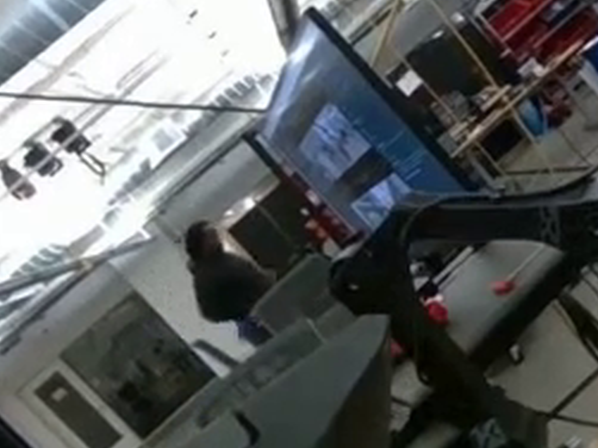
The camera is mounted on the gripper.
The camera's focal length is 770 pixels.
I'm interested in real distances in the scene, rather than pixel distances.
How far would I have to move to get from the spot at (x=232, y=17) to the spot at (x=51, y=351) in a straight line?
237 cm.
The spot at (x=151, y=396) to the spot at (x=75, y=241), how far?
109 cm.
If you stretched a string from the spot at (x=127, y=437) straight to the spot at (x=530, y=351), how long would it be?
276 cm.
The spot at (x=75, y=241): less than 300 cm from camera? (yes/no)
No.
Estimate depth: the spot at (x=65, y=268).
515 cm.
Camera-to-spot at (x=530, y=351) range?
377 cm.
